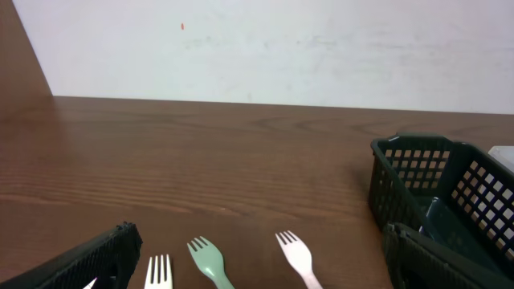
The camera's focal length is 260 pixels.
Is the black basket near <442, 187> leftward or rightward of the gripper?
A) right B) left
A
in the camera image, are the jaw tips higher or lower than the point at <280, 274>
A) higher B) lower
A
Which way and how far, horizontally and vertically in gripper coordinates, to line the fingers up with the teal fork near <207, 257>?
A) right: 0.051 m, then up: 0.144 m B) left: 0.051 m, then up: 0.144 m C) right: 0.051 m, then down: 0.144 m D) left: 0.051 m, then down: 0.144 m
D
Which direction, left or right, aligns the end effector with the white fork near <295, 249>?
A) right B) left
A
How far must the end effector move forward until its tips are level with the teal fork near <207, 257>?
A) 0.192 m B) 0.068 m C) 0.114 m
C
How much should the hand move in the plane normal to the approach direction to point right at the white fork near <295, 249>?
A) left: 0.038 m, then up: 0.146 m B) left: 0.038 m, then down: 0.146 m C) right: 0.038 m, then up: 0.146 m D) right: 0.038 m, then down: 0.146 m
D
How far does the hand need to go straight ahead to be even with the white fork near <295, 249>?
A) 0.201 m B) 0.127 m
B
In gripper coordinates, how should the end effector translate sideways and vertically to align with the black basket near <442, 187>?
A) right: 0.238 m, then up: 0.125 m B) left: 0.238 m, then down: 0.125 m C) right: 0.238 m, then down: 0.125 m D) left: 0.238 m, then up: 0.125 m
C
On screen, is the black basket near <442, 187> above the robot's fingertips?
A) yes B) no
A
